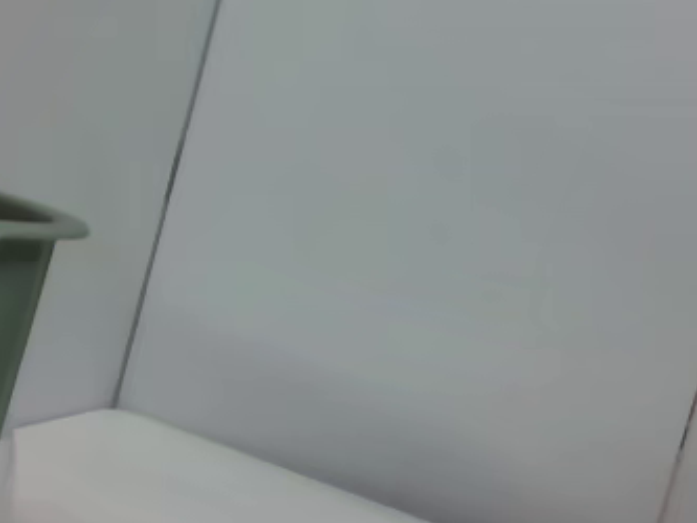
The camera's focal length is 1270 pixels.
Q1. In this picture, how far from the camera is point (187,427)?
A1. 92.8 cm.

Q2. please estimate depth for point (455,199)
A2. 87.8 cm.

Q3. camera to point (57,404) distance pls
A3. 86.2 cm.

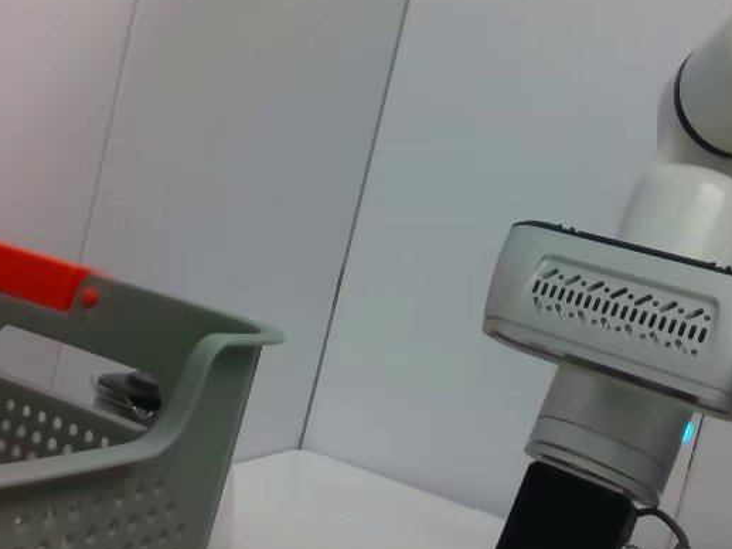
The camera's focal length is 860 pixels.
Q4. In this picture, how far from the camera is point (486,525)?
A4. 81.8 cm.

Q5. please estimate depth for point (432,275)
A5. 90.2 cm.

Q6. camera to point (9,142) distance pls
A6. 51.3 cm.

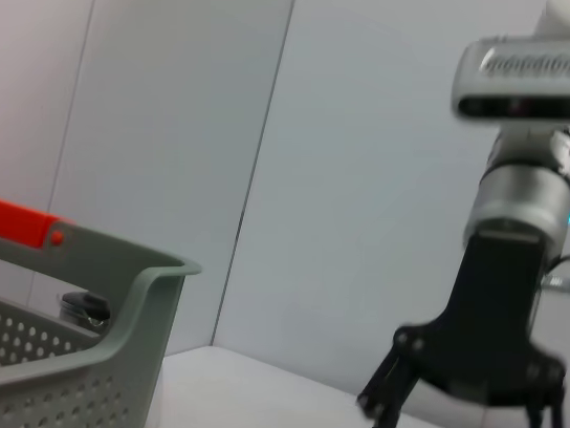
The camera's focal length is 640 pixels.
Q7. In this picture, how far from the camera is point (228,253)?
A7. 92.6 cm.

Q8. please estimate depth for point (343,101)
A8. 89.8 cm.

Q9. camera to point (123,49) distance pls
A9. 61.9 cm.

